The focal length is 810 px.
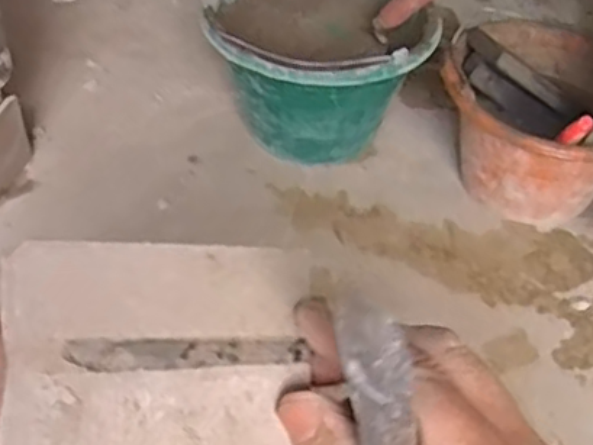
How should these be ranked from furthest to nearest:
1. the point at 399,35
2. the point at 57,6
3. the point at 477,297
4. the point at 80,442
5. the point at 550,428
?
the point at 57,6, the point at 399,35, the point at 477,297, the point at 550,428, the point at 80,442

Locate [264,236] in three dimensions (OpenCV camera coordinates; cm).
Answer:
(-3.6, 1.6, 91.6)

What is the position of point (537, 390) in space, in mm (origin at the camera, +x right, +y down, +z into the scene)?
(237, 166, 807)

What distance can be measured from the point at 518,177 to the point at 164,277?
70.3cm

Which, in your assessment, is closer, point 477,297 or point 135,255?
point 135,255

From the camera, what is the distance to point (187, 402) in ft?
0.791

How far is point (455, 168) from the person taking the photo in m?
1.035

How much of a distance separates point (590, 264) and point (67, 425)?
0.796m

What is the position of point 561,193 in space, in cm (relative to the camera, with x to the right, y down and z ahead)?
(29.0, -3.2, 89.0)

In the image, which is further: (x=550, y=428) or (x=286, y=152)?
(x=286, y=152)

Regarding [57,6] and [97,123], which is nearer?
[97,123]

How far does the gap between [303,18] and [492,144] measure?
328 millimetres

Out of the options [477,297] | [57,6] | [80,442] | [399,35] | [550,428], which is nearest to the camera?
[80,442]

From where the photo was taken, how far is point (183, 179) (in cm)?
99.4

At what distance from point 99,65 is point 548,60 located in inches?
24.16

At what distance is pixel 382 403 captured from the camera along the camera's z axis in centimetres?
20.6

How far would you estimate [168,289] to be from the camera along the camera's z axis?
242 millimetres

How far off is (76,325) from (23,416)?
28 mm

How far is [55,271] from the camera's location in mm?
226

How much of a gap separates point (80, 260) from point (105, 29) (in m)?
1.055

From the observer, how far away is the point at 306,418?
0.247 m

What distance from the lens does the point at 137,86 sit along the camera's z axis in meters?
1.116

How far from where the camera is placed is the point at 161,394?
0.779 feet
